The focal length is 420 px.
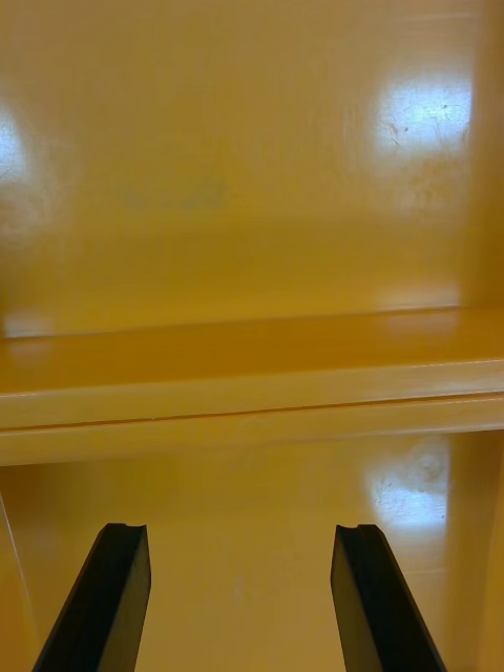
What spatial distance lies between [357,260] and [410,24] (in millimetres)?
106

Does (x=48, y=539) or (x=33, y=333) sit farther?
(x=48, y=539)

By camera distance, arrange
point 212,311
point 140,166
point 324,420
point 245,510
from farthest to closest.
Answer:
1. point 245,510
2. point 212,311
3. point 140,166
4. point 324,420

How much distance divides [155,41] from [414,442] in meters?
0.247

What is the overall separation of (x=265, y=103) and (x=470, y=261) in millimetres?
131

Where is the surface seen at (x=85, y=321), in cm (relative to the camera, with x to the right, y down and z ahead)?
(-8.2, -0.7, 21.6)

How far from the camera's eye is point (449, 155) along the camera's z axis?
19.9 centimetres

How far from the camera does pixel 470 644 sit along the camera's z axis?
0.959ft

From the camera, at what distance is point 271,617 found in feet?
0.911

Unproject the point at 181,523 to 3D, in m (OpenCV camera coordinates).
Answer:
(-0.038, 0.115, 0.254)

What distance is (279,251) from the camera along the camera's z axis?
209 millimetres

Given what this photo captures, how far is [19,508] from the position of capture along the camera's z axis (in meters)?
0.246

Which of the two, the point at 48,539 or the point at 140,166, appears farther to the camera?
the point at 48,539

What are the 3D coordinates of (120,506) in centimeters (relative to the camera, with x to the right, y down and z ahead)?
(-7.4, 10.3, 24.9)

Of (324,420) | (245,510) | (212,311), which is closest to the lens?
(324,420)

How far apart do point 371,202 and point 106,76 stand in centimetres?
13.6

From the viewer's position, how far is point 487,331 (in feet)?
0.619

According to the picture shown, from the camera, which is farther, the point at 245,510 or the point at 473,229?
the point at 245,510

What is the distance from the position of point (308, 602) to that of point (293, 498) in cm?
8.4

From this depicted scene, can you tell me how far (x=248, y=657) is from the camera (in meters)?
0.287

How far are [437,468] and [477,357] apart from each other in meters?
0.116

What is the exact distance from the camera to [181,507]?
0.250 meters

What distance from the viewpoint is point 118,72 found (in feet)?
0.604
